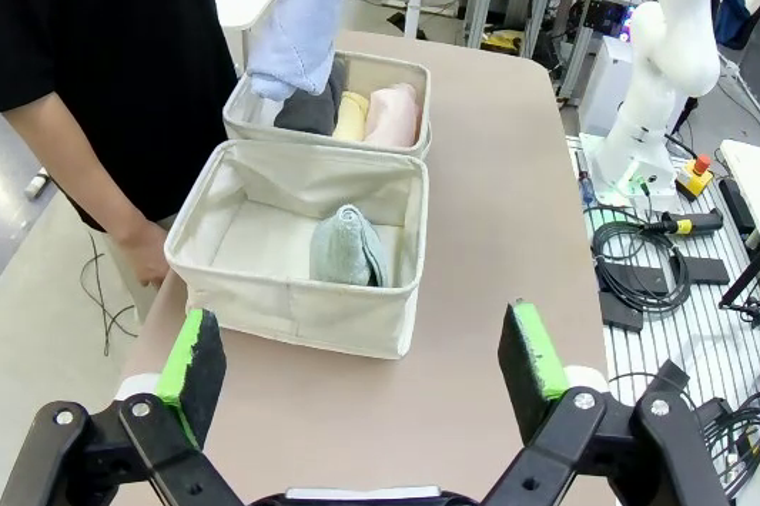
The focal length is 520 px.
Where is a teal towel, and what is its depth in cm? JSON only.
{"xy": [345, 251], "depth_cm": 51.7}
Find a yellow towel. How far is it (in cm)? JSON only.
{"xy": [352, 113], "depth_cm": 81.1}
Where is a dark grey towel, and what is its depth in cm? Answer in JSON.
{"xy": [308, 113], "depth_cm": 71.9}
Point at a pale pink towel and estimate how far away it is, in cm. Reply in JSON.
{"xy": [394, 113], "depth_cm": 77.2}
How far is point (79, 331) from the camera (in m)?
1.489
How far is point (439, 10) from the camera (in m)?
3.256
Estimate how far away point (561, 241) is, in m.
0.743
